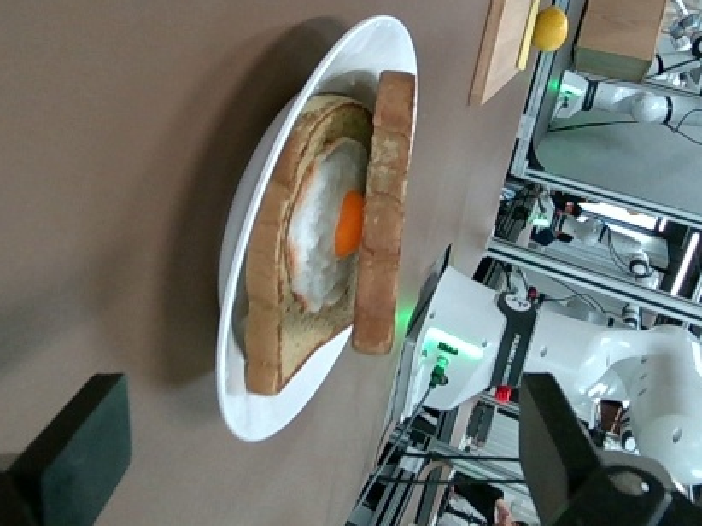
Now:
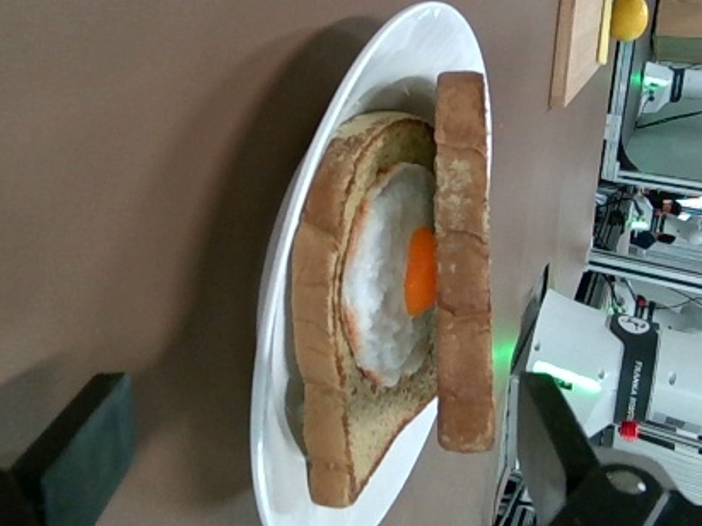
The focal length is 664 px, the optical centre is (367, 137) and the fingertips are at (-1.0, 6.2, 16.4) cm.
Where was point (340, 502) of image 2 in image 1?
[269, 391]
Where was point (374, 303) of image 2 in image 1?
[312, 242]
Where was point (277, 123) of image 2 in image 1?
[255, 98]
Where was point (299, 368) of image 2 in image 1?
[247, 288]
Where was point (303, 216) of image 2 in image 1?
[266, 170]
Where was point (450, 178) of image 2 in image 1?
[381, 153]
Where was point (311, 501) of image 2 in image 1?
[246, 390]
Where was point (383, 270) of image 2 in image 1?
[321, 218]
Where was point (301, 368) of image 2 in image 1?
[249, 288]
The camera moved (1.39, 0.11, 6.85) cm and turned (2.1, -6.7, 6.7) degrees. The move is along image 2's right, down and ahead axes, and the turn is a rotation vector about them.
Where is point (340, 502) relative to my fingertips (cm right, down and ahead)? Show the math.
Match in image 1: (269, 391)
Lens distortion: small
Corrected for the turn = (269, 391) rotated by (-2.1, 6.7, -6.7) degrees = (378, 422)
Shift in y = 422 - 502 = -80 px
Pixels from centre = 422 - 137 = 285 px
Depth = (focal length * move down - pixels from centre * move ahead) / shift = (664 * 0.11 - 285 * 6.85) / (-80) = (73.04 - 1952.25) / (-80) = -1879.21 / (-80) = 23.5 cm
Right of the camera ≈ -1.0 cm
Down from the camera ≈ 13.1 cm
From the fingertips = (right, down, depth) - fingertips = (-1.0, 13.1, 23.5) - (-1.0, 6.2, 16.4) = (0.0, 6.9, 7.1) cm
If I closed now, would that point be between the fingertips? no
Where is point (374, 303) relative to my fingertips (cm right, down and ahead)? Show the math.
Match in image 1: (312, 242)
Lens distortion: small
Corrected for the turn = (312, 242) rotated by (-2.1, 6.7, -6.7) degrees = (404, 268)
Shift in y = 268 - 303 = -35 px
Pixels from centre = 268 - 137 = 131 px
Depth = (focal length * move down - pixels from centre * move ahead) / shift = (664 * 0.11 - 131 * 6.85) / (-35) = (73.04 - 897.35) / (-35) = -824.31 / (-35) = 23.6 cm
Right of the camera = (x - centre x) * depth / focal length = (374 - 367) * 23.6 / 664 = 0.2 cm
Down from the camera = (y - centre y) * depth / focal length = (303 - 137) * 23.6 / 664 = 5.9 cm
From the fingertips = (right, down, depth) - fingertips = (0.2, 5.9, 23.6) - (-1.0, 6.2, 16.4) = (1.2, -0.3, 7.2) cm
If I closed now, would that point be between the fingertips? no
